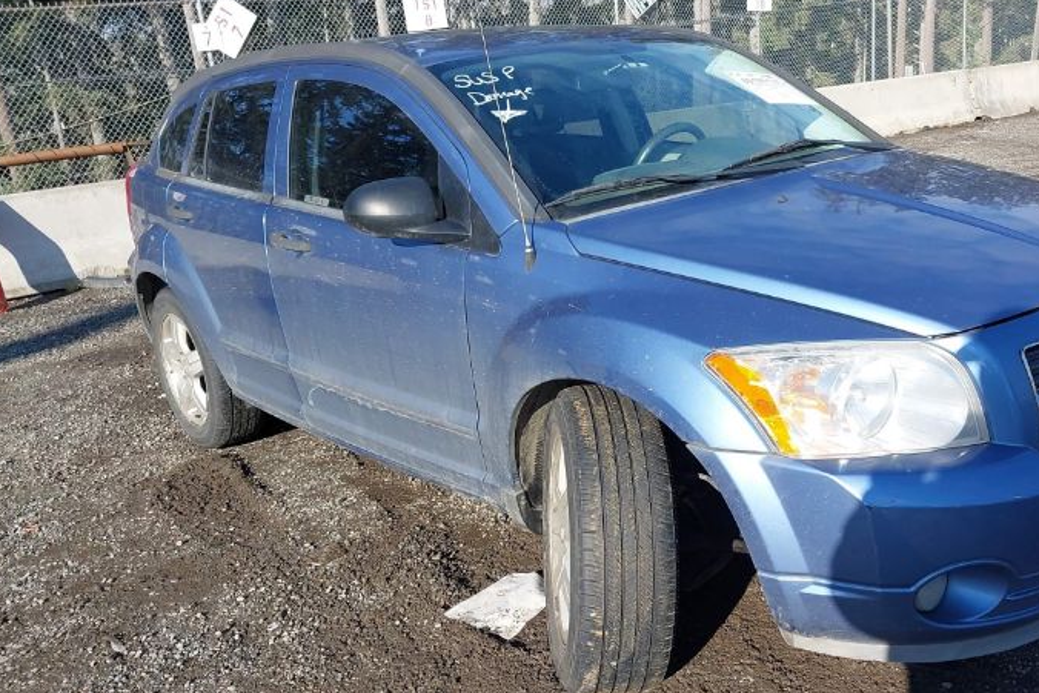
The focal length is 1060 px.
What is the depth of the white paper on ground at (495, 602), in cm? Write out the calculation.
Endpoints: (455, 621), (538, 573)
Physical size ≈ 32.3 cm
Size in pixels = √((538 - 455)² + (621 - 573)²) = 96 px
Distance = focal length · physical size / size in pixels = 1060 · 32.3 / 96 = 356.6 cm
